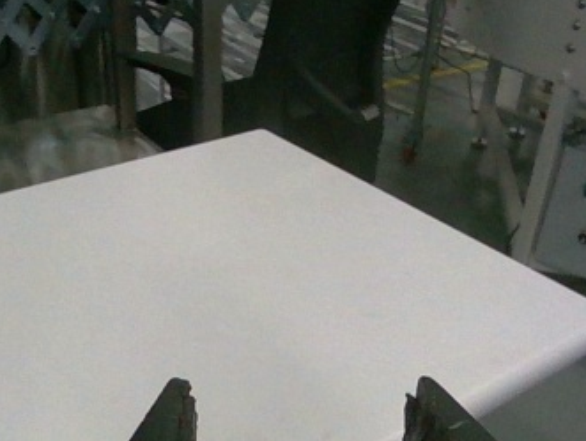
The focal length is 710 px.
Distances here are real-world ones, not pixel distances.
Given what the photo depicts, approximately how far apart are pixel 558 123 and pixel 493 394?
129.6 centimetres

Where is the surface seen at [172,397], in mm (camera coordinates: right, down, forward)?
(-17, 24, 95)

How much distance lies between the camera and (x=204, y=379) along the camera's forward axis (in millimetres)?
502

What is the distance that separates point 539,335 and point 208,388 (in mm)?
266

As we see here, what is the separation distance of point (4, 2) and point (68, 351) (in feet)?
4.43

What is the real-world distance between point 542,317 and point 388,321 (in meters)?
0.13

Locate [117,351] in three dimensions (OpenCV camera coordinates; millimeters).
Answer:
(-133, 99, 522)

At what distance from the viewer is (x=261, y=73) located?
1441 millimetres

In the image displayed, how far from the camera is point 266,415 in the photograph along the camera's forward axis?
0.47 metres

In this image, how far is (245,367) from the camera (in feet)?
1.70

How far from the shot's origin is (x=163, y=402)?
0.308 feet

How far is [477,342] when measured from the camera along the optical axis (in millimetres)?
561

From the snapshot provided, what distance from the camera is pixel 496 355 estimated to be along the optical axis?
549 millimetres

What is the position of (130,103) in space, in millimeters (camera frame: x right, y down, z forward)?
(-373, -264, 1609)

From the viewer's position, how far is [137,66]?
1537 millimetres

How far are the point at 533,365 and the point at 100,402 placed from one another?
31.9cm

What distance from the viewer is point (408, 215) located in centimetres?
74.3
